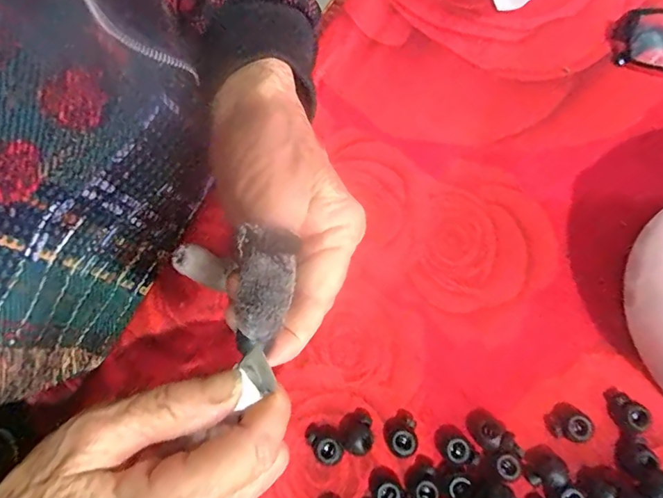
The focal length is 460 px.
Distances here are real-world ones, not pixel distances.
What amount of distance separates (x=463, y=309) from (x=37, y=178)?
222 mm

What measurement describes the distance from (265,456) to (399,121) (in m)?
0.22

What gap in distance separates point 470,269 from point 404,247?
1.58 inches

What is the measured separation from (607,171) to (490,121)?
77 mm

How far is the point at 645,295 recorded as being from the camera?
24.4 cm

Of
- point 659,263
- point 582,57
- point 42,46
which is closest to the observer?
point 42,46

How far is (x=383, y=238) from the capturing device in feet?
0.91

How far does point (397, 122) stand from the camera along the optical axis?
30.1 centimetres

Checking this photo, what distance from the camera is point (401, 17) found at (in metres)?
0.32

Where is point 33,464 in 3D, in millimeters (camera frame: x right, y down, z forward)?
(-109, 79, 166)

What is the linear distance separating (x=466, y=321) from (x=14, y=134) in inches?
9.21

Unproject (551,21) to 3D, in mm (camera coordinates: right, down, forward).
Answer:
(151, -156, 321)

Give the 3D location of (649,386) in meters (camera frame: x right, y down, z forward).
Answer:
(0.170, 0.073, 0.252)

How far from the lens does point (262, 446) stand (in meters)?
0.17

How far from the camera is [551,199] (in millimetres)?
287

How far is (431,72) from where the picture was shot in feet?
1.02

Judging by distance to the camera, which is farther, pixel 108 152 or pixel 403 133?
pixel 403 133

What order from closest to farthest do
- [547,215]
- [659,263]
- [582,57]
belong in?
1. [659,263]
2. [547,215]
3. [582,57]

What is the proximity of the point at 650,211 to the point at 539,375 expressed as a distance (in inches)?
4.80

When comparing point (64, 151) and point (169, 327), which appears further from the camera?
point (169, 327)

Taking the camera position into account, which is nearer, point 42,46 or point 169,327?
point 42,46

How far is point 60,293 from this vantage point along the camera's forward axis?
218 millimetres

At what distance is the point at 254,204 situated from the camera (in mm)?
198
